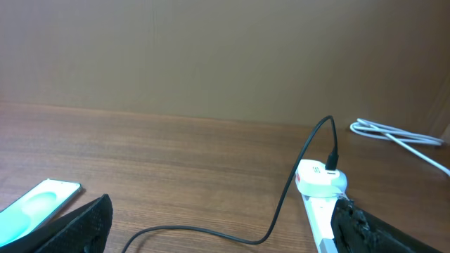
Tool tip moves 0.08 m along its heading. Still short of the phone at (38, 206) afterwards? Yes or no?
Yes.
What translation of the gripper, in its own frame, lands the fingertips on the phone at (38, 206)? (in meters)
Left 0.260 m, down 0.164 m, forward 0.168 m.
